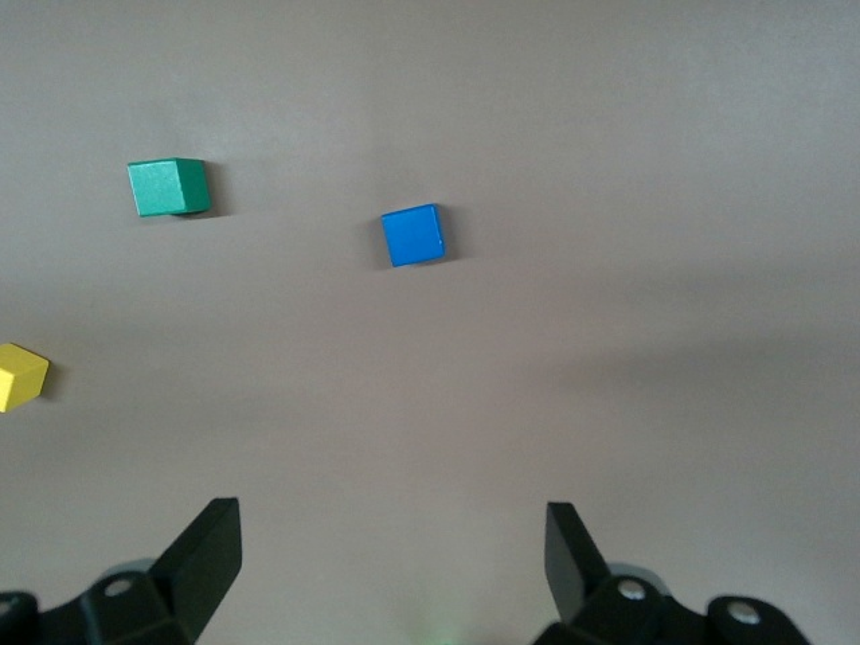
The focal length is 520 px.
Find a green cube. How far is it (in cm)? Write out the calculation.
Pixel: (168, 187)
Endpoints: (166, 158), (172, 213)
Size in the image = sqrt((172 - 166)^2 + (213 - 158)^2) = 55 px
Actual size ≈ 5.0 cm
Depth = focal length * actual size / size in the image = 520 * 5.0 / 55 = 47.3 cm
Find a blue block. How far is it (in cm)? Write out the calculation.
Pixel: (413, 229)
Endpoints: (387, 242), (441, 229)
Size in the image = sqrt((441 - 387)^2 + (242 - 229)^2) = 56 px
Actual size ≈ 5.1 cm
Depth = focal length * actual size / size in the image = 520 * 5.1 / 56 = 47.4 cm
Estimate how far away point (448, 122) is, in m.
0.498
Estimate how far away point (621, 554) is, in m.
0.612
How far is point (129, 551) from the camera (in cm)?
65.4
